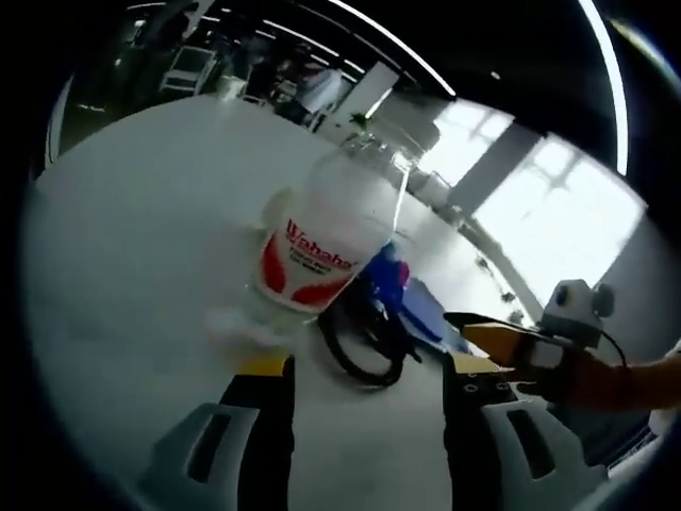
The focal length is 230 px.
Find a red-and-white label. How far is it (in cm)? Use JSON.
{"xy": [305, 268], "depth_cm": 10.6}
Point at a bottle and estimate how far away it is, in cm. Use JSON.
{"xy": [334, 224], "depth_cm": 9.5}
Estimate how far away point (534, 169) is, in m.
2.01
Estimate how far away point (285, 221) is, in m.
0.10
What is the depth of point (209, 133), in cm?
31.0
